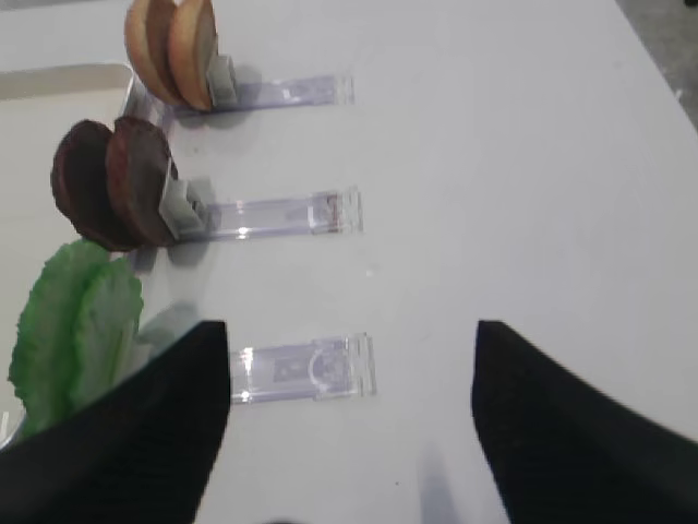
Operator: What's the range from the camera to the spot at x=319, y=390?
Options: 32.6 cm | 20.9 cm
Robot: 32.6 cm
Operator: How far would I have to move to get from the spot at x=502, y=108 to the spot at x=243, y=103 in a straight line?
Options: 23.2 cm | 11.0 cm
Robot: 23.2 cm
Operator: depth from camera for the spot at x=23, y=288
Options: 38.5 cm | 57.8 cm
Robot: 38.5 cm
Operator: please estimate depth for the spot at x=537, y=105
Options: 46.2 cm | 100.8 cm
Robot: 46.2 cm
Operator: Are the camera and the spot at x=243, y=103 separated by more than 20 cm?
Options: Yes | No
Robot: Yes
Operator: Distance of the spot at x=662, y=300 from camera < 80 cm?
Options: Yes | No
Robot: Yes
